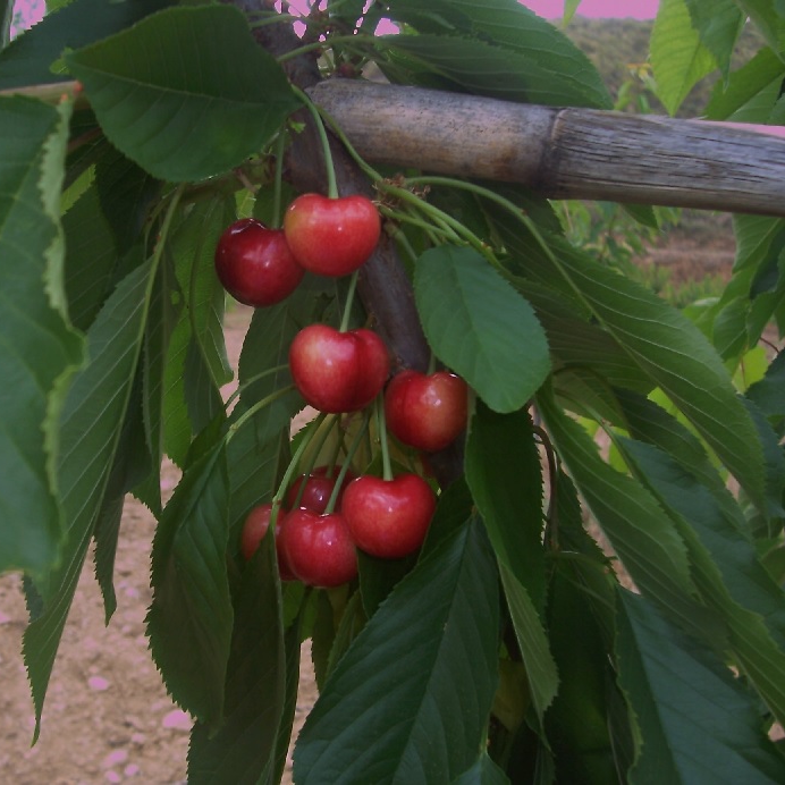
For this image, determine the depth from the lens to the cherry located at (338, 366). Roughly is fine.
Roughly 37 cm.

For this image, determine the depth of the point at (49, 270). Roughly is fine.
Roughly 27 cm.

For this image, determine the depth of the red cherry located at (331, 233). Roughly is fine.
Roughly 36 cm.

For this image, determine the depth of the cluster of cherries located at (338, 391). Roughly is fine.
Roughly 37 cm.

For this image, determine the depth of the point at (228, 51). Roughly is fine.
Roughly 34 cm.

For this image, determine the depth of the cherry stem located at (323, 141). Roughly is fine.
Roughly 37 cm.

